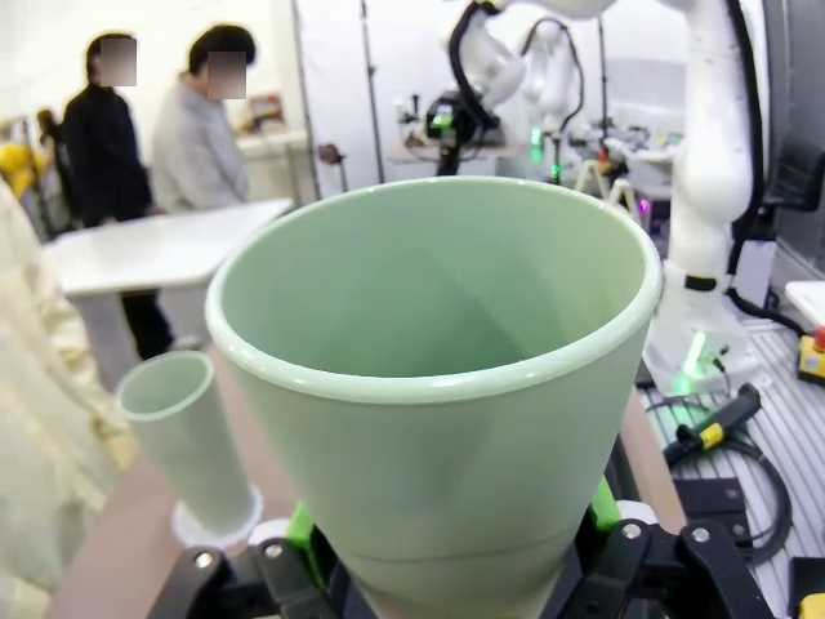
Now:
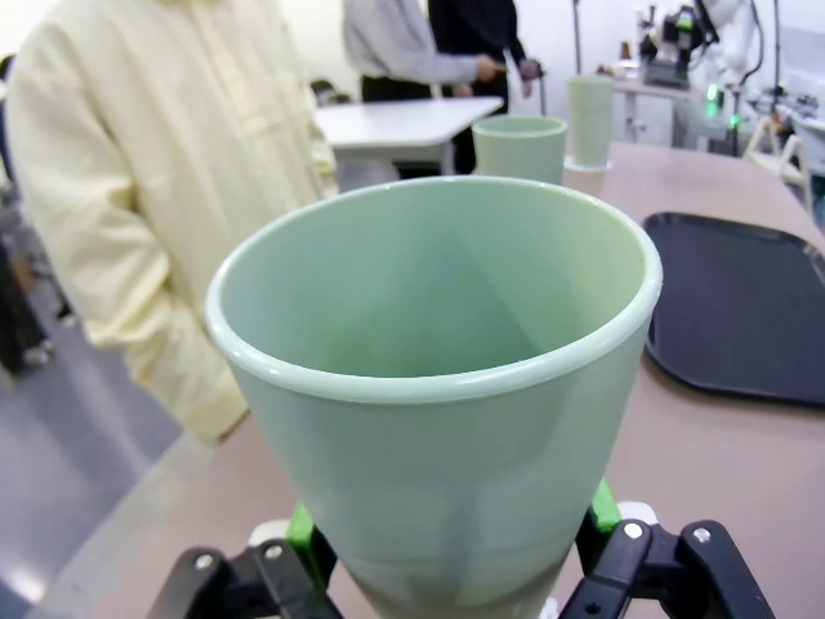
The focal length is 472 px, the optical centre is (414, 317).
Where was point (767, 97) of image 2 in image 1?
[596, 131]
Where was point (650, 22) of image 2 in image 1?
[414, 116]
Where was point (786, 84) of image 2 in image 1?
[615, 116]
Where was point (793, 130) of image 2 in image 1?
[624, 166]
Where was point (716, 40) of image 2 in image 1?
[493, 126]
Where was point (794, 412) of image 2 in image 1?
out of view
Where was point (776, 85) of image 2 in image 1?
[605, 118]
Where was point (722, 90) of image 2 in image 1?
[543, 137]
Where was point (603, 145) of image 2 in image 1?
hidden
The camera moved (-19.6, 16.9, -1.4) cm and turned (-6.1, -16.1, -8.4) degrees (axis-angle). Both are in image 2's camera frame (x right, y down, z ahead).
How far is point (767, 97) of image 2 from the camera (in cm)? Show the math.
In image 1: (596, 131)
Lens distortion: too large to triangulate
Estimated depth ≈ 183.9 cm
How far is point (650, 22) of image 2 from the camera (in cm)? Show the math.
In image 1: (414, 116)
Lens distortion: too large to triangulate
Estimated depth ≈ 70.7 cm
